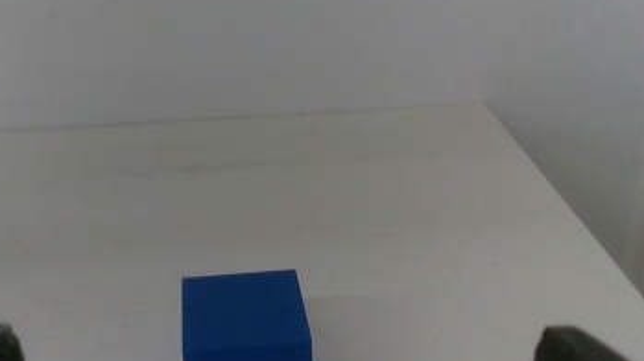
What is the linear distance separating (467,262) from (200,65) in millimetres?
278

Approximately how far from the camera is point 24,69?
621 mm

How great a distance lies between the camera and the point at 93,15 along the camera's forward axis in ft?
2.00

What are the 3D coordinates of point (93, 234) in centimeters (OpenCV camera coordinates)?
(-13.8, 3.3, 49.2)

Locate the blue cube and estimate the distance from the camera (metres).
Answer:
[246, 354], 0.314 metres

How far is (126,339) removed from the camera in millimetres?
397

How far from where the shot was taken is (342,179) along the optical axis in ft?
1.84

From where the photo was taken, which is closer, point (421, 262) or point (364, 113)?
point (421, 262)

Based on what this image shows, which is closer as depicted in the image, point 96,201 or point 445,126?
point 96,201

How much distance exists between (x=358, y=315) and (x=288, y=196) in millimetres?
139

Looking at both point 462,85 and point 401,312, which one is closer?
point 401,312

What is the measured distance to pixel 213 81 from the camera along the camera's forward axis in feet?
2.11

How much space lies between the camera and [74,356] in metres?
0.38

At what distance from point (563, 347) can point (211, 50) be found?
1.791ft

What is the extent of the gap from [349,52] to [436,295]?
0.872ft

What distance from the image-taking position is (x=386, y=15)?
25.06 inches

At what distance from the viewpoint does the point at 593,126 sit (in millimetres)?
696

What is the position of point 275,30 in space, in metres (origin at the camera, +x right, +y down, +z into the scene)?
(-0.035, -0.114, 0.631)
